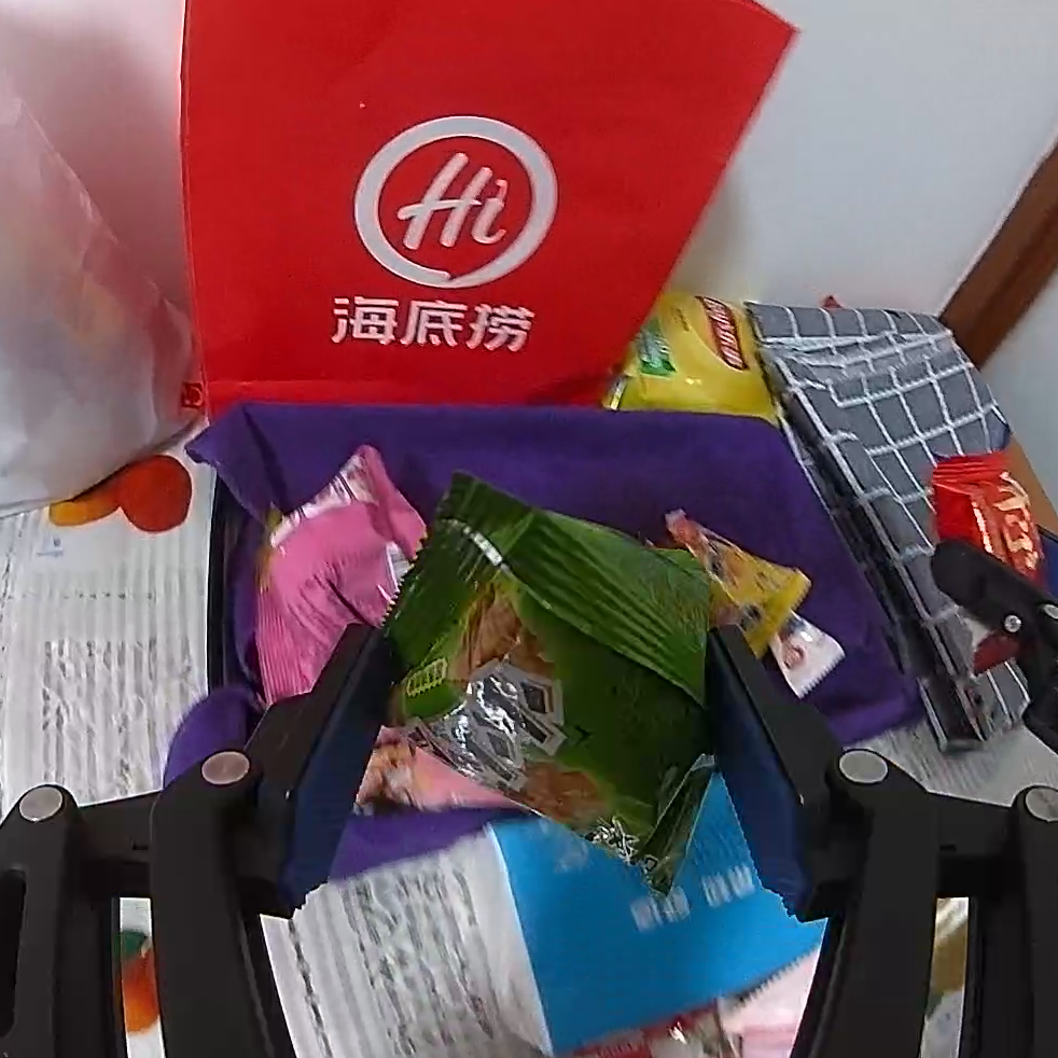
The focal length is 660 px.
Jaw opening for the green snack packet at column 554, row 658, in metres? Number only.
=> 0.056
i need the depth for the red paper bag at column 445, row 153
Use metres. Number only.
=> 0.238
What is the depth value of the blue-and-white box at column 617, row 917, in metres? Number only.
=> 0.184
What's the depth of the green snack packet at column 554, row 658 in this frame, in metres? Number only.
=> 0.095
From the camera, how far is the red packet at column 985, row 523, in metres? Number only.
=> 0.175
